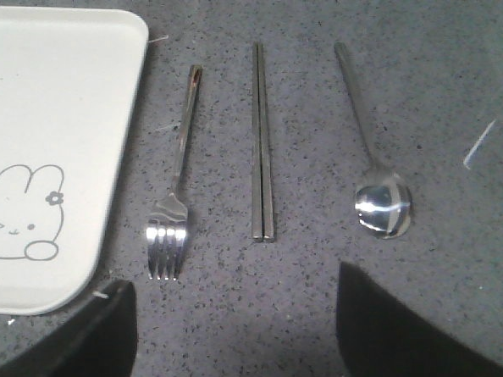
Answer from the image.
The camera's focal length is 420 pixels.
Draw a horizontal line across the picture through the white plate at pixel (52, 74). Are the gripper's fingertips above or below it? below
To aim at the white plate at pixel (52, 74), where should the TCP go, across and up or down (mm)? 151 left; 42 up
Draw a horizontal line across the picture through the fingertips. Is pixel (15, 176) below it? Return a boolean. false
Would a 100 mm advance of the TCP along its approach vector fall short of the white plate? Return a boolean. true
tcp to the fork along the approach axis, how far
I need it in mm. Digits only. 147
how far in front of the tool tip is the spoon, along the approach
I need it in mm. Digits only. 162
